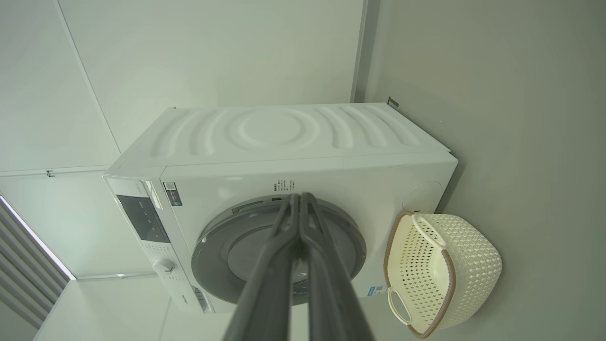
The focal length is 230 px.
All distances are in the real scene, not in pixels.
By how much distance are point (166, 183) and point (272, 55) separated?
0.697 metres

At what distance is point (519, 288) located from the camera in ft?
1.373

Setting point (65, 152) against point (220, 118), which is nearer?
point (220, 118)

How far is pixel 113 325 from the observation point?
1.246 meters

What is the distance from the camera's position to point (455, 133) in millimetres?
579

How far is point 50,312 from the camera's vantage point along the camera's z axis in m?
1.257

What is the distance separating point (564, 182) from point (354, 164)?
1.116 ft

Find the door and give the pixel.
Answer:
(222, 246)

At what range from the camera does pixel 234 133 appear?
23.79 inches

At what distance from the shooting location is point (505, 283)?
0.447m

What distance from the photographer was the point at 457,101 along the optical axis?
56.7 centimetres

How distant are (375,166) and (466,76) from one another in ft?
1.017

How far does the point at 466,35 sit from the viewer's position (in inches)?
20.90

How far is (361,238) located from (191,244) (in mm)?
426

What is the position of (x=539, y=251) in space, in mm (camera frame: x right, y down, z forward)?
(406, 140, 380)

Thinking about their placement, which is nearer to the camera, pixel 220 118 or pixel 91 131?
pixel 220 118

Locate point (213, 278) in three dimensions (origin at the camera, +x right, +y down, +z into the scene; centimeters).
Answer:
(-24.5, 29.9, 64.0)

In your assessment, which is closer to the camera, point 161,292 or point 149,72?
point 149,72
